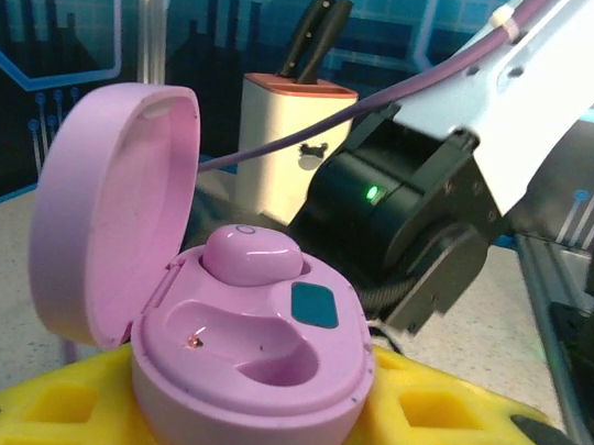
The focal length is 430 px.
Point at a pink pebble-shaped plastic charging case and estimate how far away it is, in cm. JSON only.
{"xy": [252, 365], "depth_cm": 6.6}
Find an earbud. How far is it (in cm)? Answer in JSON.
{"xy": [242, 255], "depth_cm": 8.1}
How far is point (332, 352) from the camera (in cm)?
6.4
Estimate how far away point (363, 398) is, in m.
0.06
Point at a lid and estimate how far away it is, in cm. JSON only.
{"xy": [116, 188], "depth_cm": 7.0}
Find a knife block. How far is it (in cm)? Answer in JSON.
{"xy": [279, 107], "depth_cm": 53.5}
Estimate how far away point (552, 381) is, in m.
0.41
